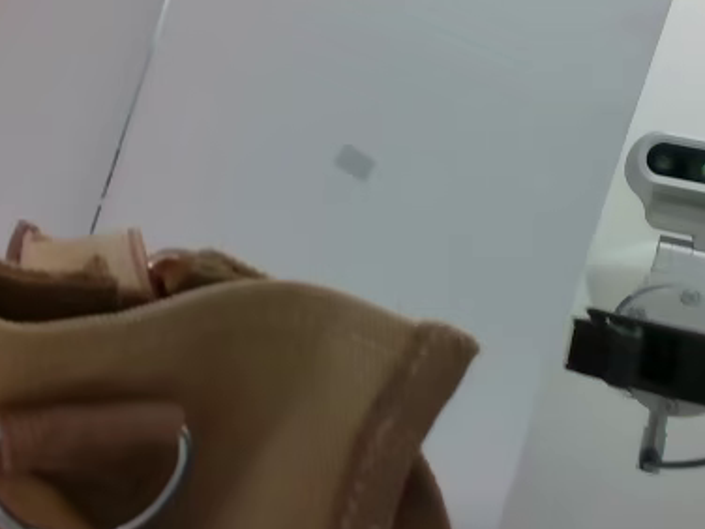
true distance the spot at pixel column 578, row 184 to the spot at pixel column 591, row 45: 11.2cm.
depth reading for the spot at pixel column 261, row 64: 96.2cm.
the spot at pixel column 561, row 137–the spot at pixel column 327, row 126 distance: 19.3cm.
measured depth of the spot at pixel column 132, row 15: 94.7cm.
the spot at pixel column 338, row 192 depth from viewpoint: 93.9cm.
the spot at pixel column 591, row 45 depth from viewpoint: 89.9cm.
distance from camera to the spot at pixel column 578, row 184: 89.6cm.
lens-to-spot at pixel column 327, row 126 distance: 94.5cm.
